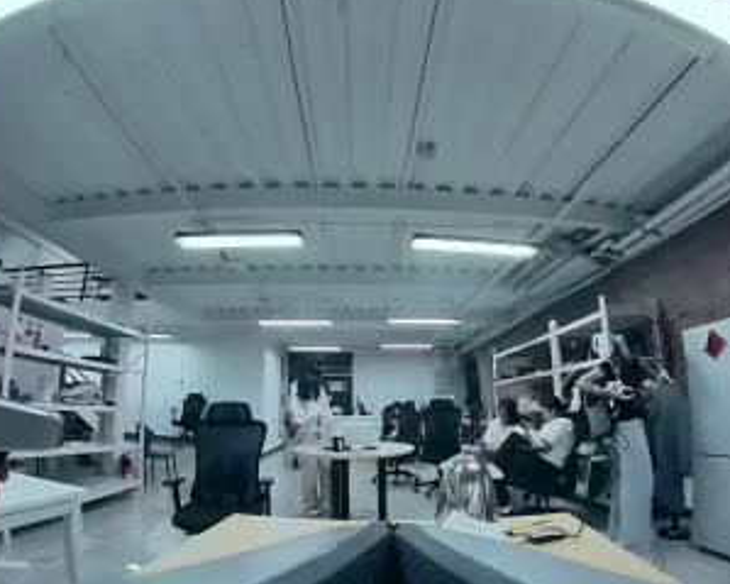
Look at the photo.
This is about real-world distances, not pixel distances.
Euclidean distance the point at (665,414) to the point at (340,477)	2.44 meters
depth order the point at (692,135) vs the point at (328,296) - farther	the point at (328,296)
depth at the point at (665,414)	2.00 meters
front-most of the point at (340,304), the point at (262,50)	the point at (262,50)
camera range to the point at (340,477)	2.58 meters
